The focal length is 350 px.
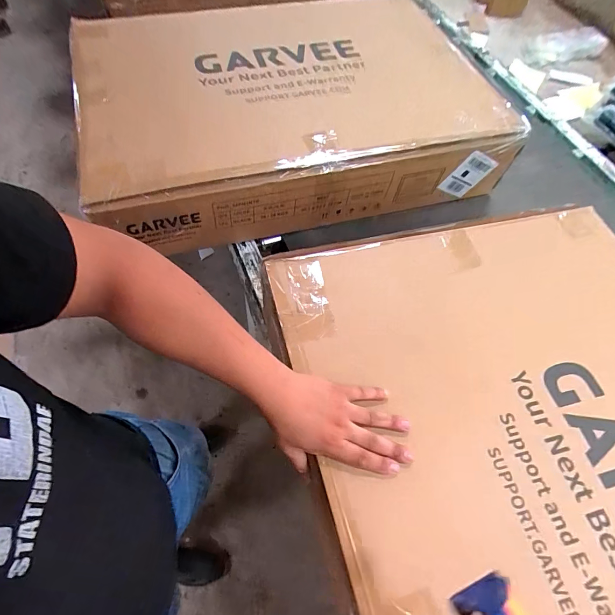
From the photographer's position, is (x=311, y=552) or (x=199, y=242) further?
(x=311, y=552)

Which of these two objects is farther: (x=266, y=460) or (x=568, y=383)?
(x=266, y=460)

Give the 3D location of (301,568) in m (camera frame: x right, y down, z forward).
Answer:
(-0.027, 0.889, 1.160)

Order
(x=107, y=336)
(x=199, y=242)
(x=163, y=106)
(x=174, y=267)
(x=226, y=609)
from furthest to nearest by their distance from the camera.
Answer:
(x=107, y=336) > (x=226, y=609) > (x=163, y=106) > (x=199, y=242) > (x=174, y=267)

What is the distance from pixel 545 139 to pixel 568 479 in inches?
41.11

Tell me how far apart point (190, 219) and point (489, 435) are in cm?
58.8

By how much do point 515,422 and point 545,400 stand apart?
2.32 inches

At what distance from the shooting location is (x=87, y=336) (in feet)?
4.66

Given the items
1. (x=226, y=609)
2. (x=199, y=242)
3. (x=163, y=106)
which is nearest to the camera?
(x=199, y=242)

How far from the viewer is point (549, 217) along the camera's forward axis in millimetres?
646

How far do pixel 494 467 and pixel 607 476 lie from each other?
5.31 inches

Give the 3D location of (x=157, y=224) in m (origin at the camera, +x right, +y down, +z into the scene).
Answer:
(-0.277, -0.150, 0.637)

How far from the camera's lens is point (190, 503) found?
24.63 inches

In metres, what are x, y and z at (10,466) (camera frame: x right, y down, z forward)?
(-0.163, 0.087, 0.179)

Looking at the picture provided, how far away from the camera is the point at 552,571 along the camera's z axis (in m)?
0.38

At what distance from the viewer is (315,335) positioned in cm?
49.1

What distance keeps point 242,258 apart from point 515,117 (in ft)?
2.13

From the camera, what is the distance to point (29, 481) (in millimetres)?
191

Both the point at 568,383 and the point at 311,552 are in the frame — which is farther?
the point at 311,552

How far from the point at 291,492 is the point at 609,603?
0.99m

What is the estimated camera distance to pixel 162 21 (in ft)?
2.75

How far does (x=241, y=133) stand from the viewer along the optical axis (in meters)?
0.82

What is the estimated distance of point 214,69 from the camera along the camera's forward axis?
30.19 inches
